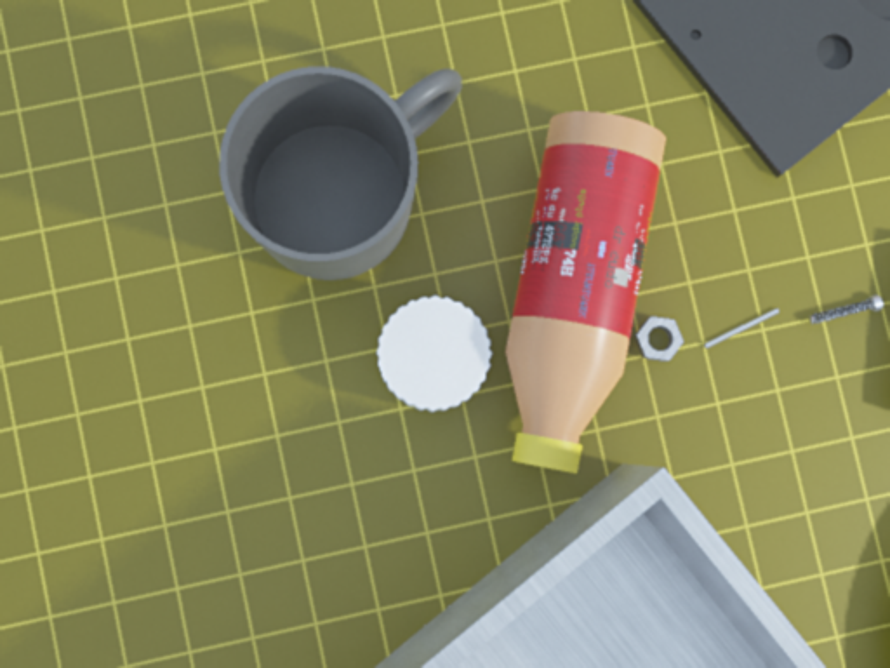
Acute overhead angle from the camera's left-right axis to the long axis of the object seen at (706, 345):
26 deg
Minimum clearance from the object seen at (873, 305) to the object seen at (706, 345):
14 mm
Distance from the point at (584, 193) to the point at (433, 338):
95 mm
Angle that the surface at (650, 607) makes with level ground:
0 deg
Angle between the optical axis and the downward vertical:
5 deg
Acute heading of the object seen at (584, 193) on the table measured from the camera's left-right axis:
79 deg
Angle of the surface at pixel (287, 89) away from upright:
2 deg
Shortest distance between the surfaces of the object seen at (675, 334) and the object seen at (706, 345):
12 mm
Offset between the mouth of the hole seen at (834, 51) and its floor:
6 mm
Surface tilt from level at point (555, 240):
38 deg
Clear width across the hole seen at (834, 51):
18 mm
